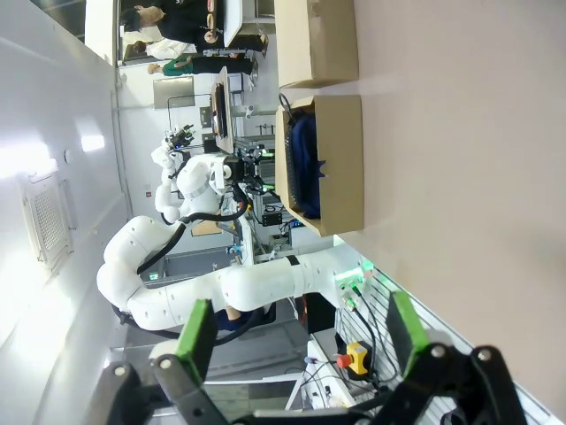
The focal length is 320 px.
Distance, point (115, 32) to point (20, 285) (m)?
3.891 metres
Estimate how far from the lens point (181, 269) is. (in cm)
491.1 centimetres
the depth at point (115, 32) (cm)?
371.2 centimetres
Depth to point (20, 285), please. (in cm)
167.0 centimetres
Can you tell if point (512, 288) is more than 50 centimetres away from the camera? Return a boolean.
false
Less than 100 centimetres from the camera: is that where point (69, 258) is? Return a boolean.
false
